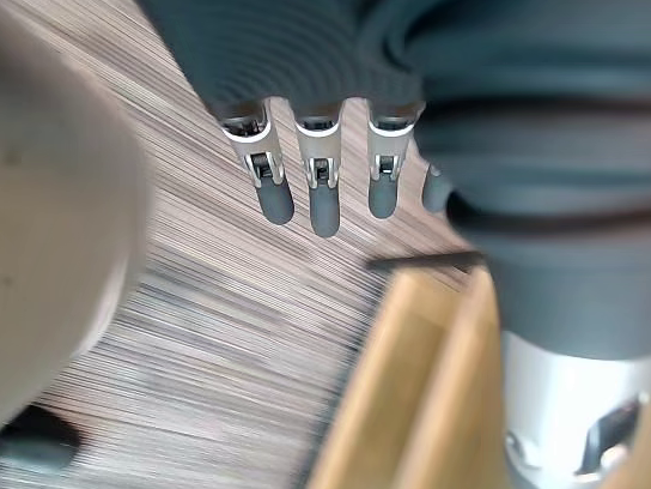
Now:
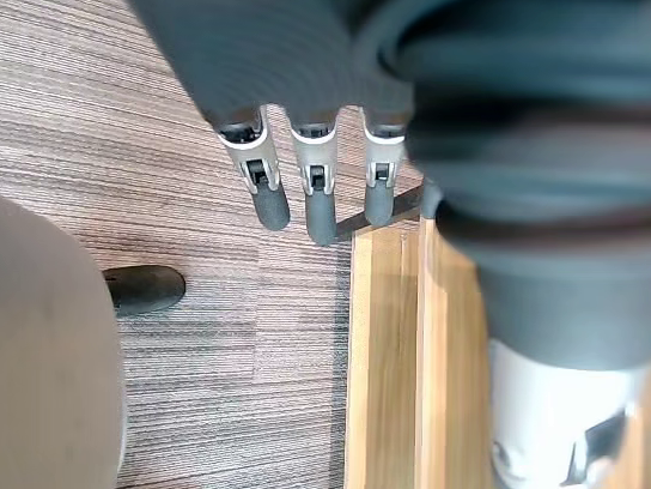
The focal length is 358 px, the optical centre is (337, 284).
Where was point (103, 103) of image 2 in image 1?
hidden
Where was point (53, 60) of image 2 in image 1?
hidden
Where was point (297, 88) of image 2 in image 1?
on the gripper
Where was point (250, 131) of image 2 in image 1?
on the gripper
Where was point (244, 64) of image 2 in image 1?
on the gripper
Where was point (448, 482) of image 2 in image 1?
out of view
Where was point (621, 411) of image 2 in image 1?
on the gripper
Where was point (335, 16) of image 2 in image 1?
on the gripper
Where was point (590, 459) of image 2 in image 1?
on the gripper
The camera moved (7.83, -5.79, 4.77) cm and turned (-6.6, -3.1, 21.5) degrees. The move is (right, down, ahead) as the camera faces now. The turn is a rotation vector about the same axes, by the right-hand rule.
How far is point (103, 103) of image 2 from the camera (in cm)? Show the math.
Same point in image 1: hidden, so can't triangulate
Depth ≈ 48.3 cm
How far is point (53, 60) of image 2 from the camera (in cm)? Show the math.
Same point in image 1: hidden, so can't triangulate
Depth ≈ 45.9 cm
